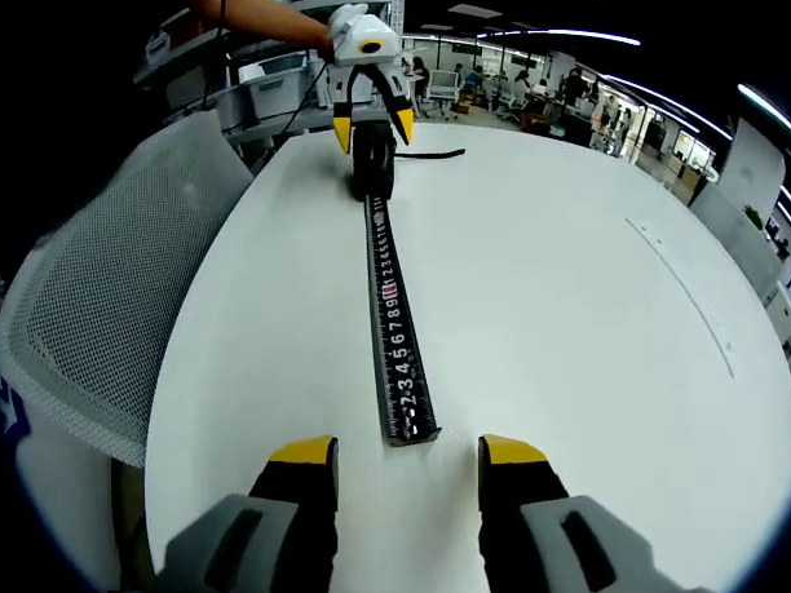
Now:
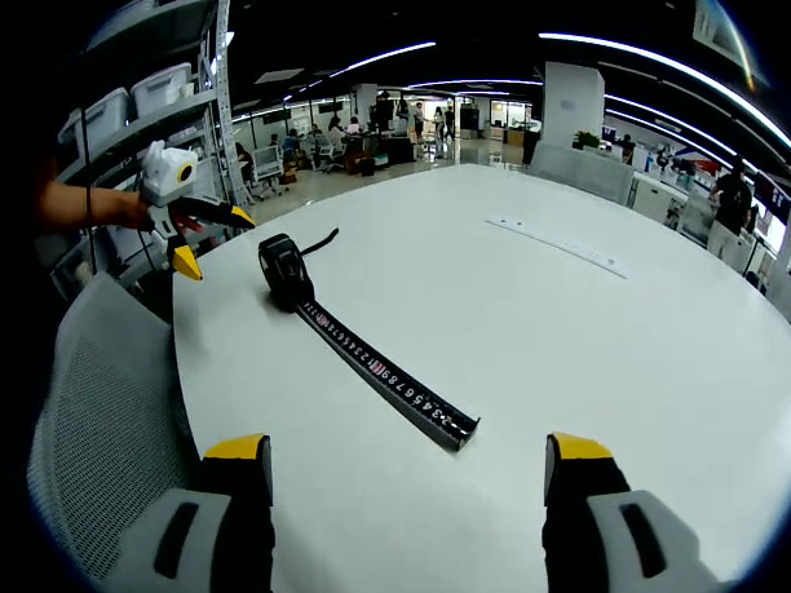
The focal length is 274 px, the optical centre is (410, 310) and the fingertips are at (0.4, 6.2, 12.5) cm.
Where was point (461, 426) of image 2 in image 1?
[418, 427]
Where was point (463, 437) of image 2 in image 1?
[405, 441]
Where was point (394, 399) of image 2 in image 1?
[377, 341]
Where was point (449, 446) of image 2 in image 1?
[388, 437]
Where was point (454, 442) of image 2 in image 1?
[393, 440]
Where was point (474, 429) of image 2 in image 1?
[428, 438]
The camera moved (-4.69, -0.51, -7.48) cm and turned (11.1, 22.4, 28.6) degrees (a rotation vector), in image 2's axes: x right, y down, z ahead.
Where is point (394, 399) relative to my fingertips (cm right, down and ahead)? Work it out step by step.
Same point in image 1: (377, 341)
Lens distortion: small
Corrected for the turn = (377, 341) rotated by (-11.1, -22.4, -28.6) degrees = (295, 446)
Shift in x = 295 - 394 = -99 px
Pixels from centre = 295 - 410 = -115 px
Depth = (focal length * move right - pixels from centre * move ahead) / shift = (274 * (-4.69) - (-115) * (-7.48)) / (-99) = (-1285.06 - 860.2) / (-99) = -2145.26 / (-99) = 21.7 cm
Right of the camera ≈ -1.3 cm
Down from the camera ≈ 7.4 cm
Offset = (right, down, depth) - fingertips = (-1.3, 7.4, 21.7) - (0.4, 6.2, 12.5) = (-1.7, 1.2, 9.2) cm
If I closed now, would that point be between the fingertips? no
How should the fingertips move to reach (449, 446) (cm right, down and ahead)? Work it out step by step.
Same point in image 1: (388, 437)
Lens distortion: too large to triangulate
Depth ≈ 18.8 cm
Right of the camera ≈ 2.9 cm
Down from the camera ≈ 10.3 cm
Offset = (right, down, depth) - fingertips = (2.9, 10.3, 18.8) - (0.4, 6.2, 12.5) = (2.5, 4.1, 6.3) cm
If I closed now, would that point be between the fingertips? no
